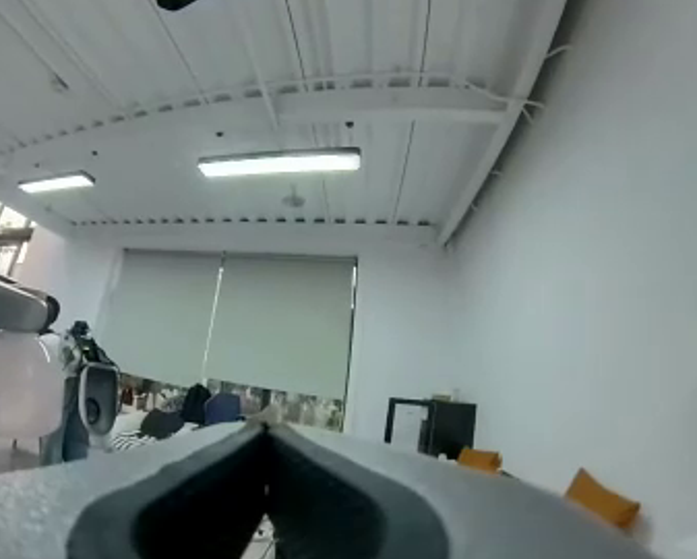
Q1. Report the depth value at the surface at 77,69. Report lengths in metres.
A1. 1.45 m.

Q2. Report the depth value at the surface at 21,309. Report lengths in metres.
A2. 0.13 m.

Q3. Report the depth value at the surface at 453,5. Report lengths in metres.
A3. 1.40 m.

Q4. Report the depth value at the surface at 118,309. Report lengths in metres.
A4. 3.93 m.

